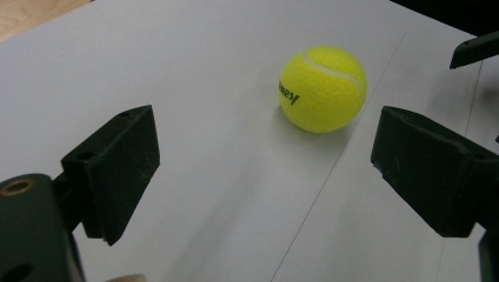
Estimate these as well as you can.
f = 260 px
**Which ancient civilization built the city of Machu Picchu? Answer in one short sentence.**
The Inca built Machu Picchu.

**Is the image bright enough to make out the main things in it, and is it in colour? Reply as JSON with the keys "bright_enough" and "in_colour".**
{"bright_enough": true, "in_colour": true}

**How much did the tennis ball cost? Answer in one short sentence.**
I can't tell the ball's price from the photo.

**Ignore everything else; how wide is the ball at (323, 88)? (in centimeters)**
Approx. 6.2cm.

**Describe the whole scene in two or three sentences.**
A yellow-green tennis ball with dark lettering sits on a pale, flat surface. Black gripper fingers come in from the left and right of the view. A bit of wood-coloured surface shows in the top left corner.

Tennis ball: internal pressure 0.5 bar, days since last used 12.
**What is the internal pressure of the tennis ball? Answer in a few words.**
0.5 bar

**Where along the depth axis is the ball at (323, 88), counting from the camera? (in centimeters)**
Approx. 17.1cm.

